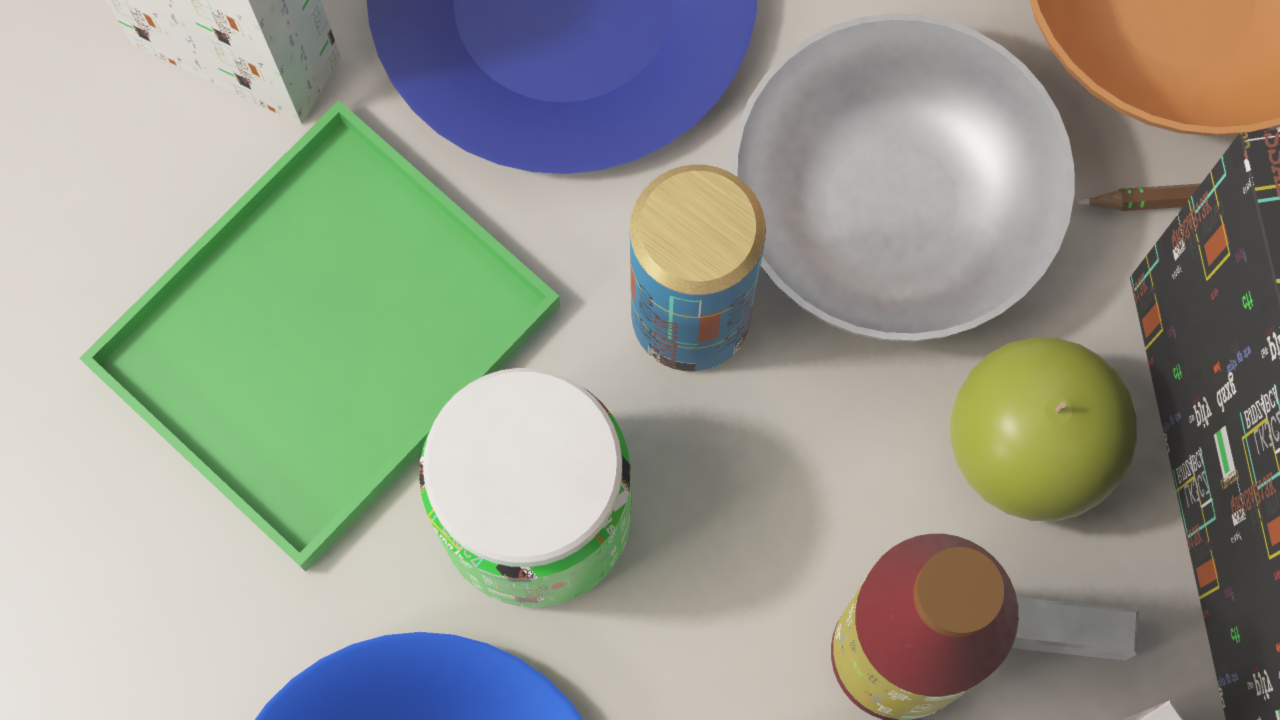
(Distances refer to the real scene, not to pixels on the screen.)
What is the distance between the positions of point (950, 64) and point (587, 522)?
0.942ft

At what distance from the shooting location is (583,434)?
0.87 metres

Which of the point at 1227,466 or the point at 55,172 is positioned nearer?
the point at 1227,466

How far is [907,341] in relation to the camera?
95.2 centimetres

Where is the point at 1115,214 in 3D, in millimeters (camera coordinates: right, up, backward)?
(215, 66, -1003)

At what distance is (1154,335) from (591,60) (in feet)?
0.92

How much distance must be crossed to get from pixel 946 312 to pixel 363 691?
0.30 meters

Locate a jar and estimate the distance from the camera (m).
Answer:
[528,486], 0.861 m

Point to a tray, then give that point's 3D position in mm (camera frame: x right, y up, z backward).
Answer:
(320,333), at (-142, 12, -987)

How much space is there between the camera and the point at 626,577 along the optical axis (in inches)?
37.93

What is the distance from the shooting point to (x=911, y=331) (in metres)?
0.96

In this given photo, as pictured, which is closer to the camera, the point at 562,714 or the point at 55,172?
the point at 562,714

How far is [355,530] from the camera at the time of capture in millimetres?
968

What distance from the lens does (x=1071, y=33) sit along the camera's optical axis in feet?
3.31

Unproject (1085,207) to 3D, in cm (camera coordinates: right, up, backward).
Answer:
(20.1, 6.9, -100.4)

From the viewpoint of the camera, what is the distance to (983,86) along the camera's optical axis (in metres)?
0.99

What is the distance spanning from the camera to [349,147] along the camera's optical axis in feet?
3.31

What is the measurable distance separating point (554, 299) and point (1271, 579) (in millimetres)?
325
